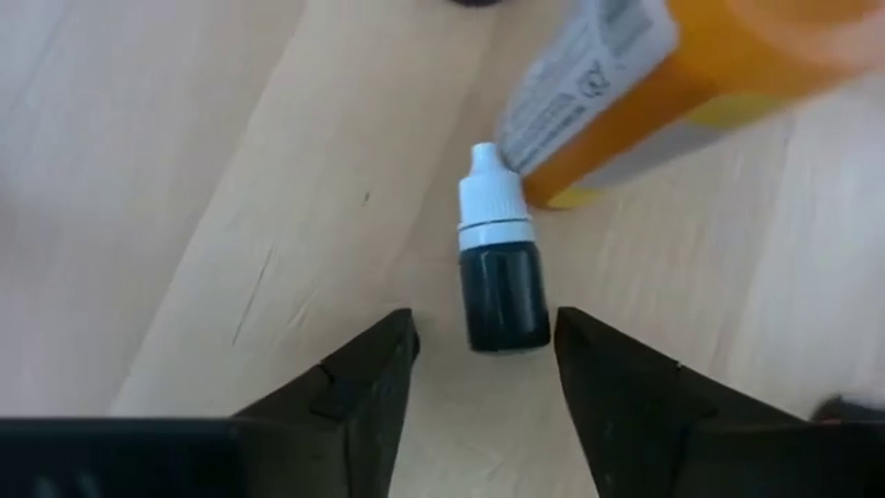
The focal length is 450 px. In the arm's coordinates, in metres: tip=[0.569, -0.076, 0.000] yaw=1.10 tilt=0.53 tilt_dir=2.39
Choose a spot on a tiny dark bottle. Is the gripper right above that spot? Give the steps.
Tiny dark bottle: pixel (499, 270)
Going straight down, the gripper lands at: (487, 331)
Gap right in the picture: about -0.002 m
Gap up in the picture: about 0.013 m
Picture right, in the arm's axes = (cos(yaw), sin(yaw)) = (cos(1.10), sin(1.10)) = (0.454, 0.891)
Picture up, in the arm's axes = (-sin(yaw), cos(yaw)) = (-0.891, 0.454)
Move = gap right * picture right + gap up * picture up = -0.002 * (0.454, 0.891) + 0.013 * (-0.891, 0.454) = (-0.012, 0.004) m
Target = tip + move = (0.569, -0.076) + (-0.012, 0.004) = (0.557, -0.072) m
Length of the move = sqrt((-0.012)^2 + 0.004^2) = 0.013 m
Lined up (within 0.02 m)? 0.013 < 0.02, so yes
